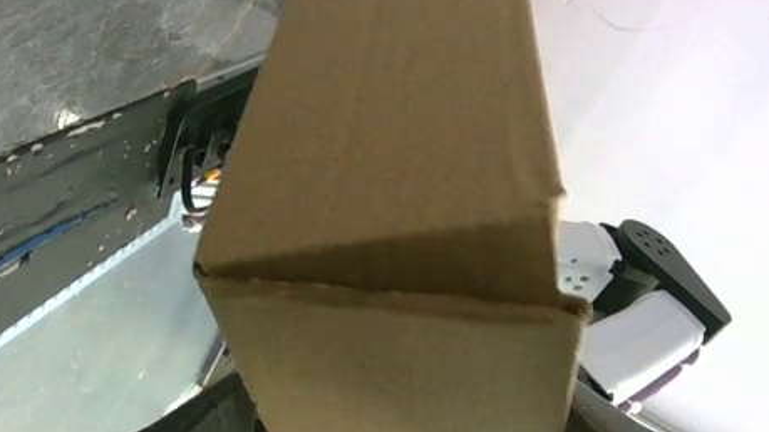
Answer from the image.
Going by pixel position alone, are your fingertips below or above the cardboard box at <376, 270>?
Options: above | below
below
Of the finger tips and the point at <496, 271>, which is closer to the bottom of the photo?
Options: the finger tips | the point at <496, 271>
the finger tips
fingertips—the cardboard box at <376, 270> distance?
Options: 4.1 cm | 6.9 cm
6.9 cm
